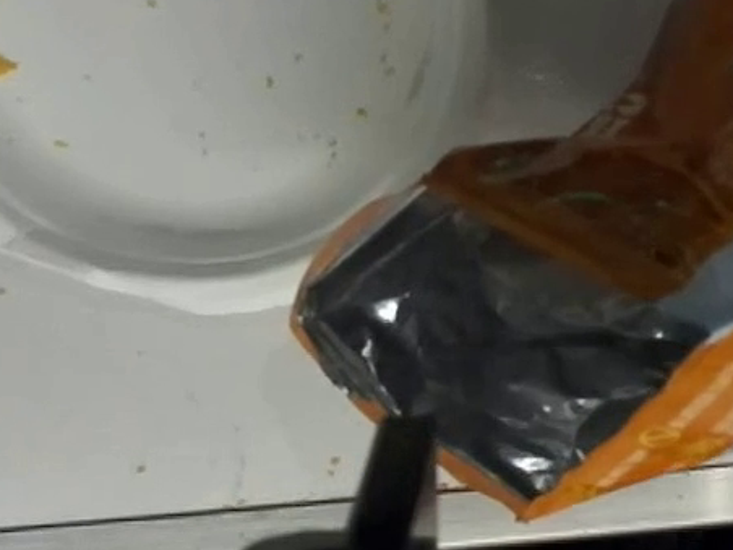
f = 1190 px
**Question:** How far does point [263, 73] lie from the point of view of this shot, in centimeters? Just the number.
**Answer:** 30.2

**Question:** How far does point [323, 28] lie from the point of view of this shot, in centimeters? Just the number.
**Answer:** 29.8

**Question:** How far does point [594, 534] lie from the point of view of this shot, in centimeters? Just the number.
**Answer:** 32.6

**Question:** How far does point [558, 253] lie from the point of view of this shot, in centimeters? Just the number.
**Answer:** 18.3

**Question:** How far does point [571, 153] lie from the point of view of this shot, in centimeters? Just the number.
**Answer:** 20.4

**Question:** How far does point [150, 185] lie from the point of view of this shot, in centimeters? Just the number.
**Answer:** 31.0

